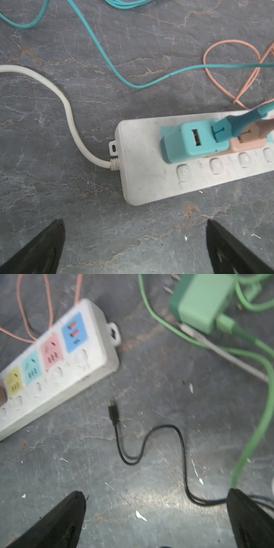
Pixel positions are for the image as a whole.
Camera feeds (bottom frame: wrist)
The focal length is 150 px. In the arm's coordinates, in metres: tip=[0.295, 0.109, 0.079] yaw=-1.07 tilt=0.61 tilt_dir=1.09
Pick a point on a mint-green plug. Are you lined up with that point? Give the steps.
Mint-green plug: at (199, 305)
Going straight down, the gripper lands at: (182, 463)
Gap right in the image ≈ 0.022 m
Gap up in the image ≈ 0.137 m
Image right, in the arm's axes = (cos(yaw), sin(yaw)) = (cos(-1.07), sin(-1.07)) = (0.480, -0.877)
Image up, in the arm's axes = (-sin(yaw), cos(yaw)) = (0.877, 0.480)
Move = gap right * image right + gap up * image up = 0.022 * (0.480, -0.877) + 0.137 * (0.877, 0.480) = (0.131, 0.046) m
Goal = tip + move = (0.295, 0.109) + (0.131, 0.046) = (0.426, 0.155) m
Distance to move = sqrt(0.131^2 + 0.046^2) = 0.139 m
Lined up (within 0.02 m)? 0.139 >= 0.02, so no
